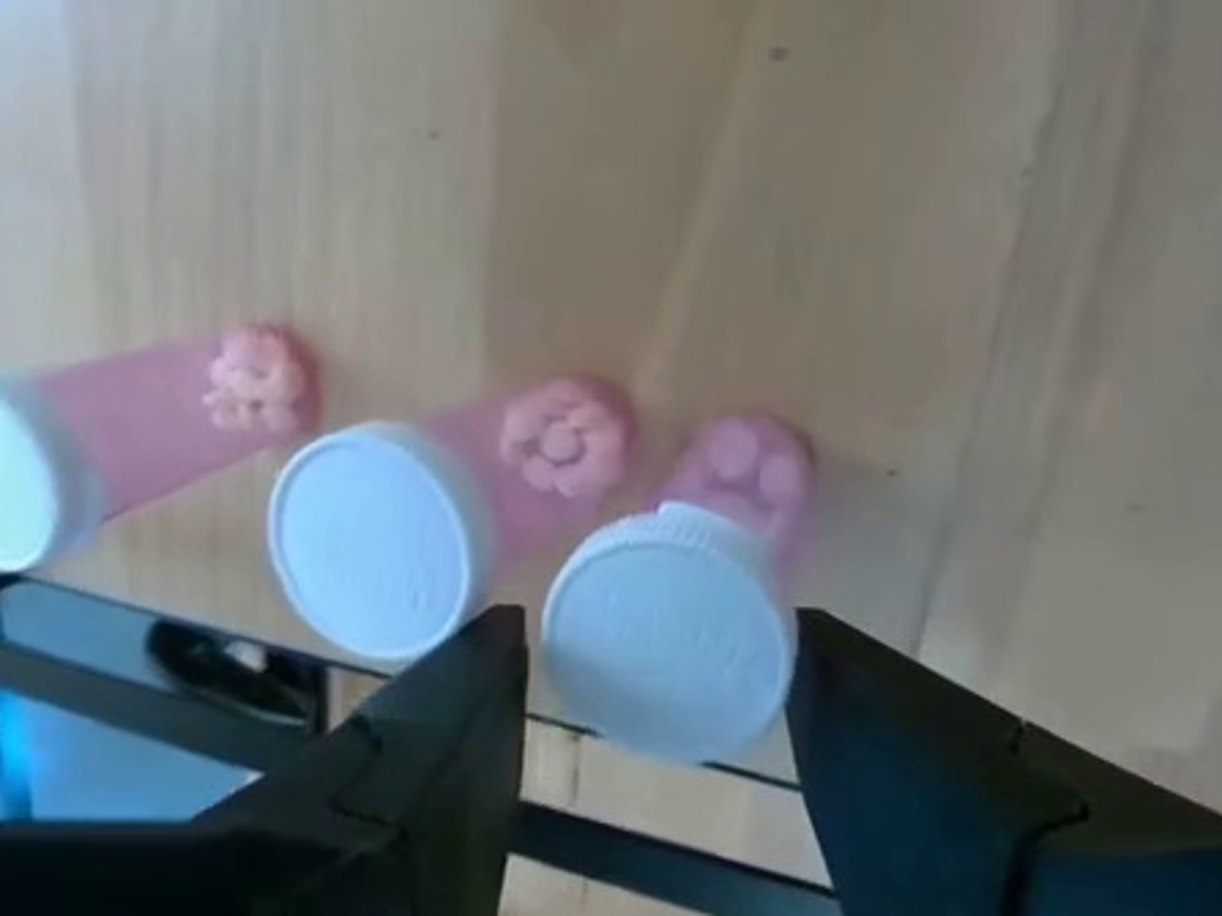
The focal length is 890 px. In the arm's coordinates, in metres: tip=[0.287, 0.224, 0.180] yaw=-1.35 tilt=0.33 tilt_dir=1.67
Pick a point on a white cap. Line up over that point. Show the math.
White cap: at (668, 613)
Where the gripper would land: (673, 651)
Error right in the image ≈ 0.004 m
Error up in the image ≈ 0.013 m
Image right, in the arm's axes = (cos(yaw), sin(yaw)) = (cos(-1.35), sin(-1.35)) = (0.219, -0.976)
Image up, in the arm's axes = (-sin(yaw), cos(yaw)) = (0.976, 0.219)
Move = error right × image right + error up × image up = 0.004 × (0.219, -0.976) + 0.013 × (0.976, 0.219) = (0.014, -0.001) m
Target = tip + move = (0.287, 0.224) + (0.014, -0.001) = (0.301, 0.223) m
Distance to move = √(0.014² + (-0.001)²) = 0.014 m
Lined up before the move (within 0.02 m)? 0.014 < 0.02, so yes
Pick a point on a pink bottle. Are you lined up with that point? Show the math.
Pink bottle: at (34, 452)
Where the gripper would land: (673, 651)
Error right in the image ≈ -0.078 m
Error up in the image ≈ 0.024 m
Image right, in the arm's axes = (cos(yaw), sin(yaw)) = (cos(-1.35), sin(-1.35)) = (0.219, -0.976)
Image up, in the arm's axes = (-sin(yaw), cos(yaw)) = (0.976, 0.219)
Move = error right × image right + error up × image up = -0.078 × (0.219, -0.976) + 0.024 × (0.976, 0.219) = (0.006, 0.081) m
Target = tip + move = (0.287, 0.224) + (0.006, 0.081) = (0.293, 0.305) m
Distance to move = √(0.006² + 0.081²) = 0.081 m
Lined up (within 0.02 m)? 0.081 ≥ 0.02, so no
